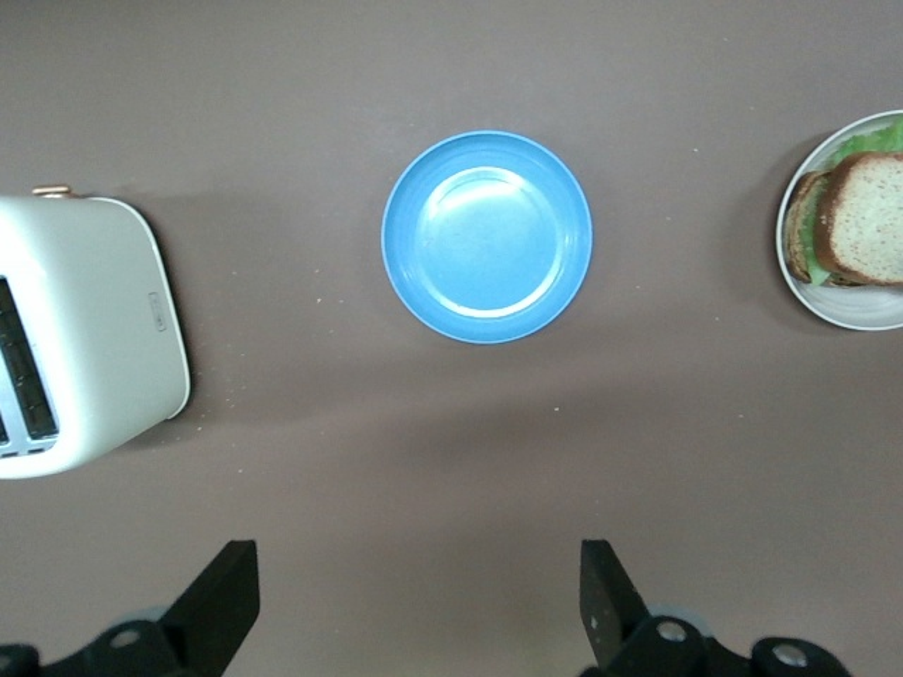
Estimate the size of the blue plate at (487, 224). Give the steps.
Physical span ≈ 20.1 cm
Edge pixels: (487, 131), (487, 343)
Apparent span = 343 − 131 = 212 px
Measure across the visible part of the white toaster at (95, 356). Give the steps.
Physical span ≈ 23.1 cm
Edge pixels: (95, 198), (95, 456)
Apparent span = 456 − 198 = 258 px
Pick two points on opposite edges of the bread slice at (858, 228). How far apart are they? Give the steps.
Physical span ≈ 10.9 cm
Edge pixels: (858, 154), (858, 281)
Apparent span = 281 − 154 = 127 px
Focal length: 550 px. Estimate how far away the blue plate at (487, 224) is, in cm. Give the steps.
Distance = focal length × physical span / apparent span = 550 × 20.1 / 212 = 52.1 cm
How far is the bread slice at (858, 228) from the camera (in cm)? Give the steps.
Distance = focal length × physical span / apparent span = 550 × 10.9 / 127 = 47.2 cm
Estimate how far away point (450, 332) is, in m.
0.545
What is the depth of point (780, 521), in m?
0.592
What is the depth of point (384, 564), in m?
0.623
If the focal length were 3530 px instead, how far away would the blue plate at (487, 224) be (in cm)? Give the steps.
Distance = focal length × physical span / apparent span = 3530 × 20.1 / 212 = 334.7 cm
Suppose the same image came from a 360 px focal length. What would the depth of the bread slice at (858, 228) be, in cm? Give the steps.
Distance = focal length × physical span / apparent span = 360 × 10.9 / 127 = 30.9 cm
